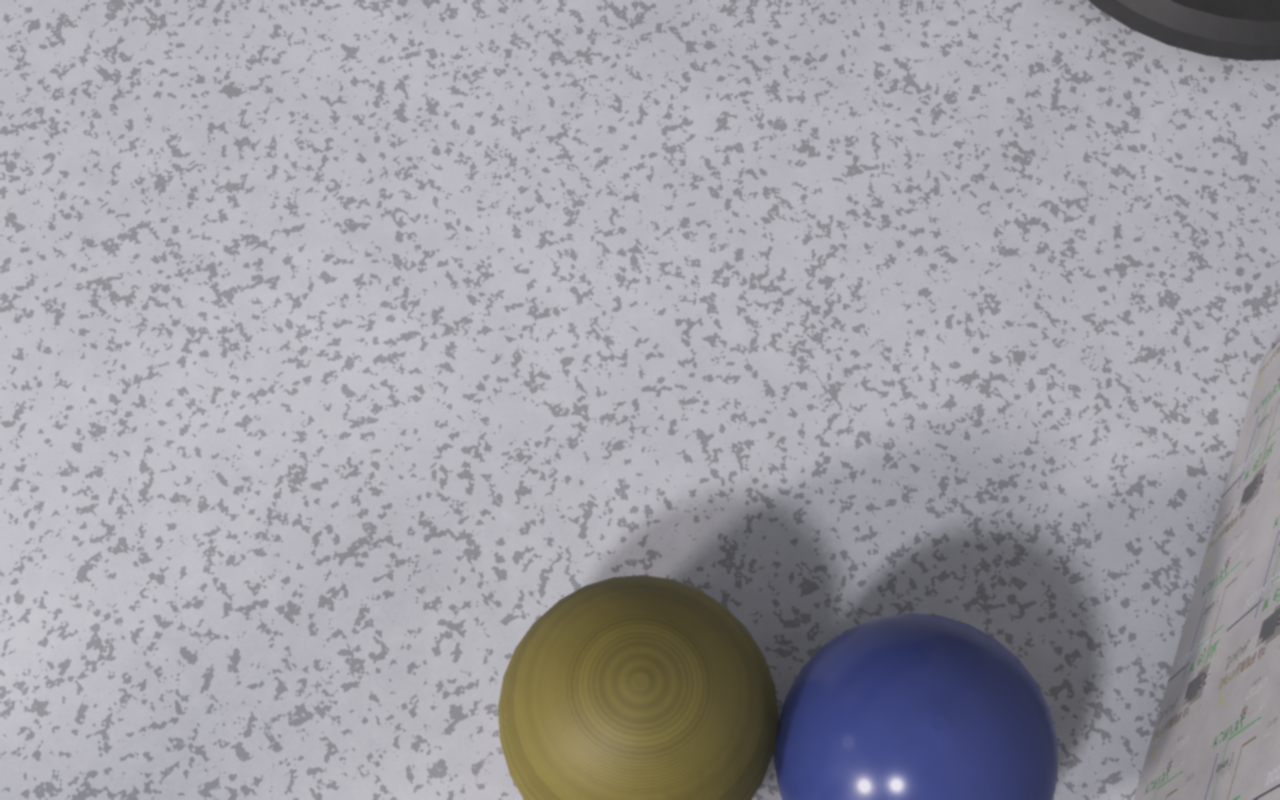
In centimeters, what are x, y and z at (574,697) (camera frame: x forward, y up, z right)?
(40.8, -6.6, -1.5)

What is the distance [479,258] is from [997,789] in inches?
8.37

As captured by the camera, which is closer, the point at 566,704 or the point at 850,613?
the point at 566,704

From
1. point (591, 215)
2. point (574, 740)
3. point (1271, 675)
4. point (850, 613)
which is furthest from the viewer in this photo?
point (591, 215)

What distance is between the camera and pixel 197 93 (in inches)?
21.27

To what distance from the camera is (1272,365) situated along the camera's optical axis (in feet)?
1.620

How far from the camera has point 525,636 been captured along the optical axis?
0.432m

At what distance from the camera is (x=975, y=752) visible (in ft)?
1.320

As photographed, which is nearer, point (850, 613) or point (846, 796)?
point (846, 796)

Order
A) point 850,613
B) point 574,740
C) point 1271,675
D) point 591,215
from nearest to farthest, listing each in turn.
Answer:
1. point 1271,675
2. point 574,740
3. point 850,613
4. point 591,215

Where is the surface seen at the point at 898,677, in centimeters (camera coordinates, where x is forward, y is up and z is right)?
(41.0, -6.2, 5.8)

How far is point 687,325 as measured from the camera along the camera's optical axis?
514 millimetres

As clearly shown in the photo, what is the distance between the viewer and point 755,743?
0.417m

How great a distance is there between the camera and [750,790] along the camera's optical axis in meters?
0.422

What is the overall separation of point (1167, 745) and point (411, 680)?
19.0cm

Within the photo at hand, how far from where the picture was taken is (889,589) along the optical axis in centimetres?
48.5

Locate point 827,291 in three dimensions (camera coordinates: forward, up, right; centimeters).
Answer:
(51.9, 3.1, 5.3)

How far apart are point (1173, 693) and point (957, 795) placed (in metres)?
0.091

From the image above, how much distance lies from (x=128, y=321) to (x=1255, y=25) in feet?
1.104

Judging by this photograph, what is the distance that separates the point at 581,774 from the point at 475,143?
0.207m

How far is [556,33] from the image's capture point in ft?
1.807
